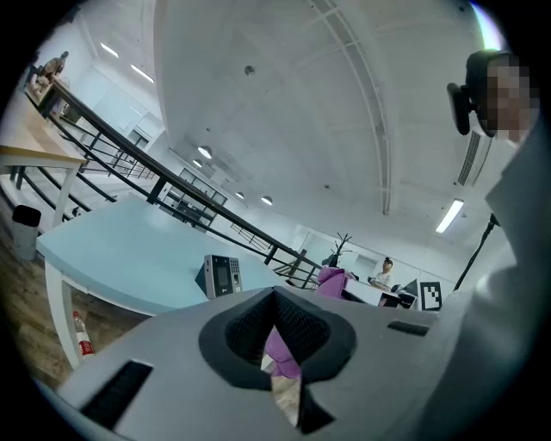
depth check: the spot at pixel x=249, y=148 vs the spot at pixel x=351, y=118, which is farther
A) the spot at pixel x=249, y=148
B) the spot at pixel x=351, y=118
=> A
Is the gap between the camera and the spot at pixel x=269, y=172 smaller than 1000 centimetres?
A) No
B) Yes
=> B
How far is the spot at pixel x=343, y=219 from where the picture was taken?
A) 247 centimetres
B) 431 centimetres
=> B
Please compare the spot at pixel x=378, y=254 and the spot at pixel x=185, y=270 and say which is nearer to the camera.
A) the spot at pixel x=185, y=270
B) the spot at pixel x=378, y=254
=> A
